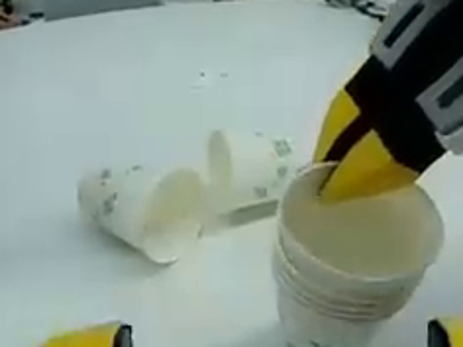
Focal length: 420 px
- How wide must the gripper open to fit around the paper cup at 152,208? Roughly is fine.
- My estimate is 6 centimetres.
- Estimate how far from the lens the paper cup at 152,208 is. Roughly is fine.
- It's about 28 centimetres away.
